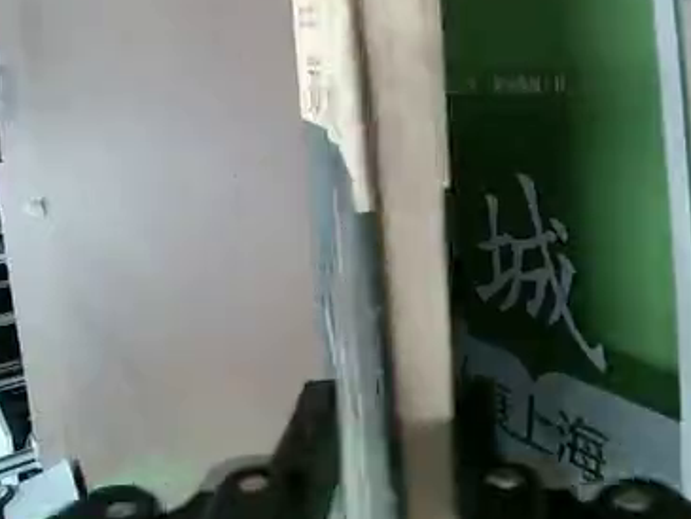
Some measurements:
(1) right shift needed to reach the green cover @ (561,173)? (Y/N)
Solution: Y.
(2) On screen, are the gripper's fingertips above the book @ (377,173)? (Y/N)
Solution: N.
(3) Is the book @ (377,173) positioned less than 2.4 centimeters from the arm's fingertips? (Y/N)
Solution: N.
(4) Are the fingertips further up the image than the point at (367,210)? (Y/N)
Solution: N.
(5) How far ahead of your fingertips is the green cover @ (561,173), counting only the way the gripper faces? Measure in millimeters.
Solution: About 38 millimeters.
